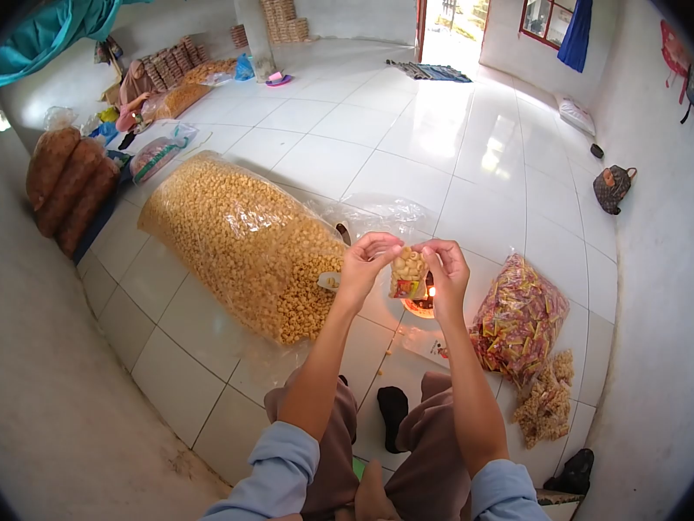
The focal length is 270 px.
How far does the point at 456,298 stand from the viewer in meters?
0.33

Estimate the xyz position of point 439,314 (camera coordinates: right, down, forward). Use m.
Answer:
(0.124, 0.071, 0.337)

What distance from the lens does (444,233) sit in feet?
3.09

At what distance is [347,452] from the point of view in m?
0.36

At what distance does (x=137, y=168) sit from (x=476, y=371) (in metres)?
1.87

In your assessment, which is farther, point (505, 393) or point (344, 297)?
point (505, 393)

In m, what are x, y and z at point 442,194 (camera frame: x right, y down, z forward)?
(0.428, -0.297, 1.120)

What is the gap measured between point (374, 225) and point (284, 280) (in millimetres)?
342

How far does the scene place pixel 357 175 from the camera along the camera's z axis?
1.14 metres

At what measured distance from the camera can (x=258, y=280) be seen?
2.484ft

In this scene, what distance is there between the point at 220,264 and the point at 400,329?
577 millimetres

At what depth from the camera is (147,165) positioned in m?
1.22

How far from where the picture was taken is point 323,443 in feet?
1.09

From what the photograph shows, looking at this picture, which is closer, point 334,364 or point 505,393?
point 334,364

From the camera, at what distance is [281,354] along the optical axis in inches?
26.84

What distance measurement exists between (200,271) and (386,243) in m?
0.62

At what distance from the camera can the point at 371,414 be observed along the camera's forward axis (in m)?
0.66

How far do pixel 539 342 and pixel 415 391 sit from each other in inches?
17.12

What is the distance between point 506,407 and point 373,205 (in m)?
0.89

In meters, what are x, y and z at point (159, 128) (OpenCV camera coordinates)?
(-1.553, -1.125, 1.615)
